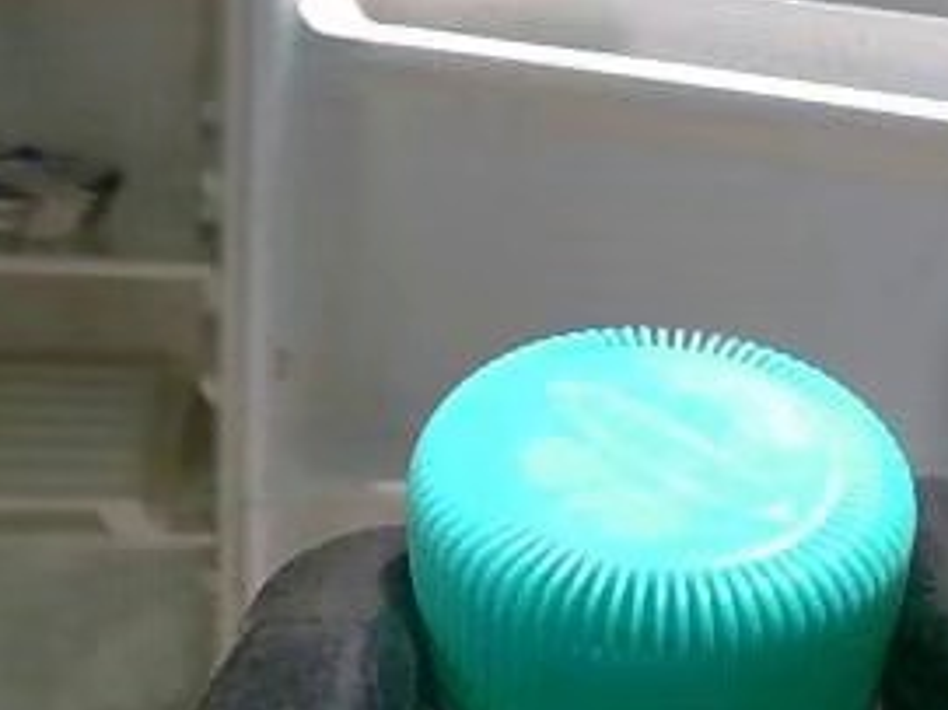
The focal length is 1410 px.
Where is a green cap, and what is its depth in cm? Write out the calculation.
Position in the image: (659, 519)
Opposite edges: (414, 578), (904, 578)
Size in pixels = 904 − 414 = 490 px
Physical size ≈ 2.8 cm
Depth = focal length × physical size ÷ size in pixels = 1410 × 2.8 ÷ 490 = 8.1 cm
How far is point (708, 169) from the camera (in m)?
0.557
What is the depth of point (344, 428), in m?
0.658
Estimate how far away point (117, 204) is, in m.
0.900
